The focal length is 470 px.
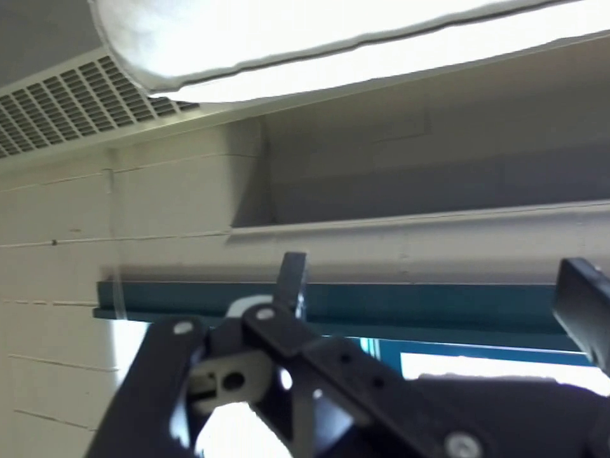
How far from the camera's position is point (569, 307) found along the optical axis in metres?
0.148

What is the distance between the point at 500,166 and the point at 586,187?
12.0cm

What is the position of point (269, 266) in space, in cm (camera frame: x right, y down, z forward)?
(-6.2, 6.6, 81.9)

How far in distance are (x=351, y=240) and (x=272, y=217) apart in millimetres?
222

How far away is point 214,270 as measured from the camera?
0.887 meters

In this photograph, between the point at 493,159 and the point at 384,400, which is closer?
the point at 384,400

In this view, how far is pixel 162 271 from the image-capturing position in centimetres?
95.9

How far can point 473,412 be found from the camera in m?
0.082

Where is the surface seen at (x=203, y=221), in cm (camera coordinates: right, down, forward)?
(-19.0, -1.5, 89.6)

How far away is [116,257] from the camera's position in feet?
3.383

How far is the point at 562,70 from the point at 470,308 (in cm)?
35.8

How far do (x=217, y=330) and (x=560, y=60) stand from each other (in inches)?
27.20

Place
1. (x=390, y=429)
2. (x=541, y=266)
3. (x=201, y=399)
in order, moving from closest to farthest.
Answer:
(x=390, y=429)
(x=201, y=399)
(x=541, y=266)

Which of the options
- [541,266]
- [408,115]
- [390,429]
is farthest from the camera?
[408,115]

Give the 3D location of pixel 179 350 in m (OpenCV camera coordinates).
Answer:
(-0.027, 0.026, 0.101)

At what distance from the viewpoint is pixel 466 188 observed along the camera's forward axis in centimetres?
70.7

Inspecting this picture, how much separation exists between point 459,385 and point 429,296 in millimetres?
564

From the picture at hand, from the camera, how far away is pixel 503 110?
0.675m

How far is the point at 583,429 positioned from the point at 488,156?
666mm

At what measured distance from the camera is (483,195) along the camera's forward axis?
69.3 centimetres

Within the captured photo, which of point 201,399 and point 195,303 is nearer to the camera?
point 201,399

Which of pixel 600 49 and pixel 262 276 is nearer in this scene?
pixel 600 49

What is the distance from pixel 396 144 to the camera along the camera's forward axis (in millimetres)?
764
